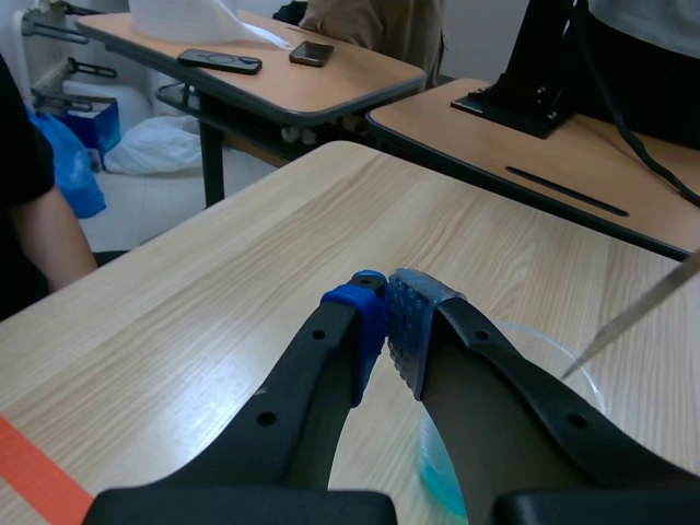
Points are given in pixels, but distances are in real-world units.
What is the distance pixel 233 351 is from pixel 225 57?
30.20 inches

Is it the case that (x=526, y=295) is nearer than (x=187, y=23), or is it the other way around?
(x=526, y=295)

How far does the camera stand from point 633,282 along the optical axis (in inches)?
18.22

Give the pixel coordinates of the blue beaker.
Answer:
(546, 348)

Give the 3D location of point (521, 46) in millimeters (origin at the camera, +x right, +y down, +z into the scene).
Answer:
(299, -403, 762)

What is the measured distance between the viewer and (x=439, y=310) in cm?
9.7

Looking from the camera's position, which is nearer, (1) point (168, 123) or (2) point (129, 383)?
(2) point (129, 383)

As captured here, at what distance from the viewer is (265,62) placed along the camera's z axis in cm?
91.4

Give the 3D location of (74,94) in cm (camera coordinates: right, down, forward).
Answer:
(-134.0, -85.2, 204.2)

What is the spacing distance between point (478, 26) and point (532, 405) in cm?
228.3

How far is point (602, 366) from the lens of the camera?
14.25 inches

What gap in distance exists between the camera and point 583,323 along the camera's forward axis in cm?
40.2

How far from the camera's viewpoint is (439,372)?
9.9 centimetres

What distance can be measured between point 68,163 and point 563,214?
172.7cm

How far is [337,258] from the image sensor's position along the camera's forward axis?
42.9cm

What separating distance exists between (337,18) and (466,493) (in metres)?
1.27

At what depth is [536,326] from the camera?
0.39 m

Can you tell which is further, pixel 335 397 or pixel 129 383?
pixel 129 383
